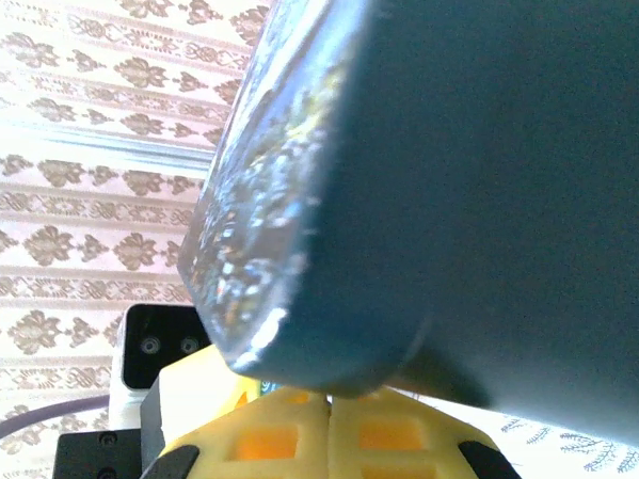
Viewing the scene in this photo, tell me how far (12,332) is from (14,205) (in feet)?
0.688

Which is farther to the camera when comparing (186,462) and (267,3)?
(267,3)

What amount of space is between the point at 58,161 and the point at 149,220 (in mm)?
186

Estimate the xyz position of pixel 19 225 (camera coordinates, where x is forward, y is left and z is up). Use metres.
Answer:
(0.689, 0.500, 0.023)

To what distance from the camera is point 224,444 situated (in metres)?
0.064

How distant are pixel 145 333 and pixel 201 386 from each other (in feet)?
0.288

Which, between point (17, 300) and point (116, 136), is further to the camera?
point (116, 136)

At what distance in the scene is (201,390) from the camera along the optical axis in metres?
0.118

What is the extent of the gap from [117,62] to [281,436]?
619 mm

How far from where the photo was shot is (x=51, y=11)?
0.473 m

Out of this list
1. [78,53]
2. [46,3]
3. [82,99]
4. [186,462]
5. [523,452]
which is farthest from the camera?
[82,99]

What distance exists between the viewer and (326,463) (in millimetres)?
59

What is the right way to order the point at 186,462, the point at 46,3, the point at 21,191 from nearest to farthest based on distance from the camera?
the point at 186,462, the point at 46,3, the point at 21,191

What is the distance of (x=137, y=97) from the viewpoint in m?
0.637

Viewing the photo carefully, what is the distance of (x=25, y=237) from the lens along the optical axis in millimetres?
688

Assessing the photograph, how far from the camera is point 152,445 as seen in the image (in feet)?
0.431

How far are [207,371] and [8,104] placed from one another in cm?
73.7

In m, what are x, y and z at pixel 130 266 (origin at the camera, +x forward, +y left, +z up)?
(0.736, 0.334, -0.047)

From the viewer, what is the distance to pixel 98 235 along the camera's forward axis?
0.730m

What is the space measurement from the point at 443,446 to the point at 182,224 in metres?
0.778

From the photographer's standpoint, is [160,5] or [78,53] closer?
[160,5]

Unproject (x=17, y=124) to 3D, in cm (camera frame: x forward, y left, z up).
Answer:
(69.1, 50.6, 19.3)

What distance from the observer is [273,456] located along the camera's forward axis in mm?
71
